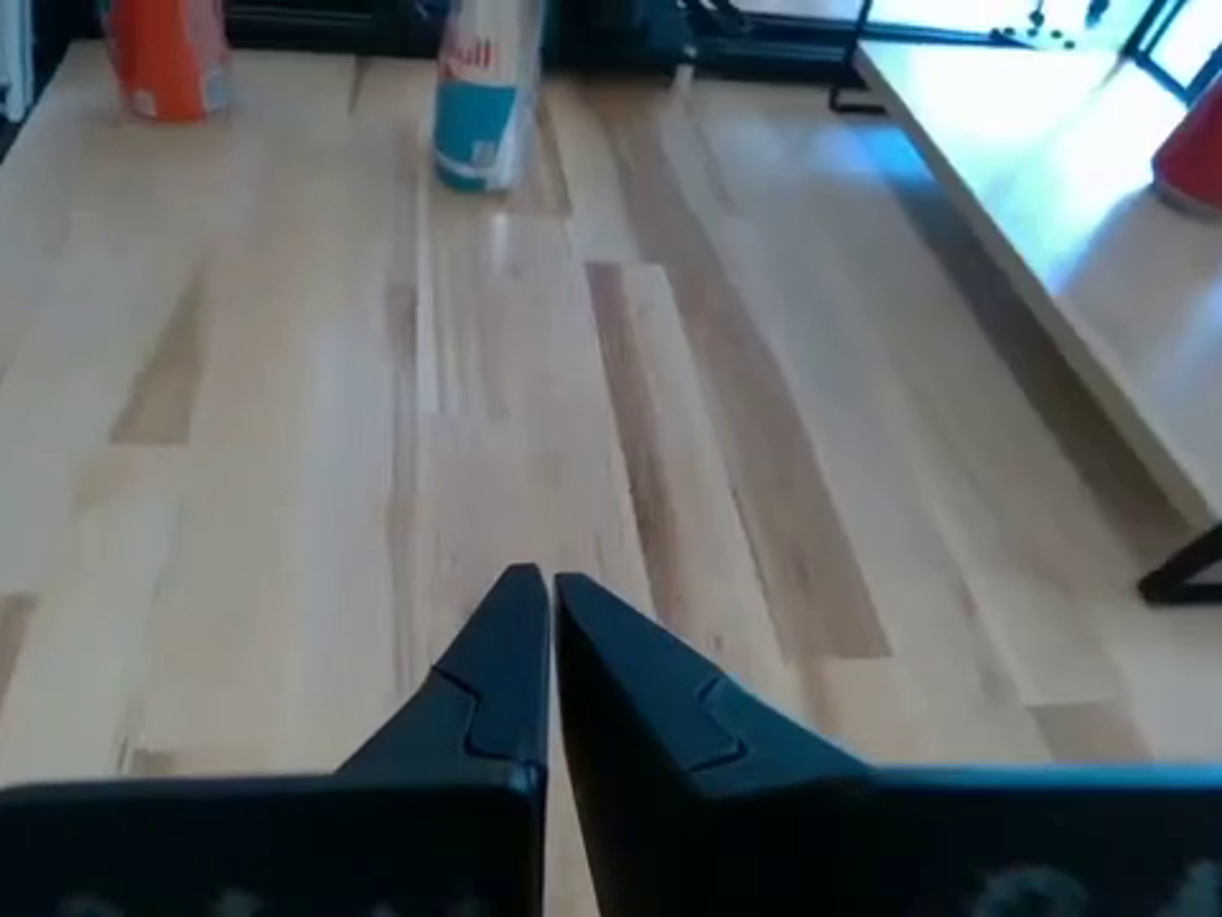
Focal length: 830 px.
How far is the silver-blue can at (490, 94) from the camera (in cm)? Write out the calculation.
True size: about 5.1 cm
Endpoints: (437, 91), (533, 98)
Size in pixels = sqrt((533 - 437)^2 + (98 - 91)^2) = 96 px
Depth = focal length * true size / size in pixels = 830 * 5.1 / 96 = 44.1 cm
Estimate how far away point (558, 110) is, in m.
0.542
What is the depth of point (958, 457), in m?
0.374
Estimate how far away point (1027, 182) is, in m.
0.449
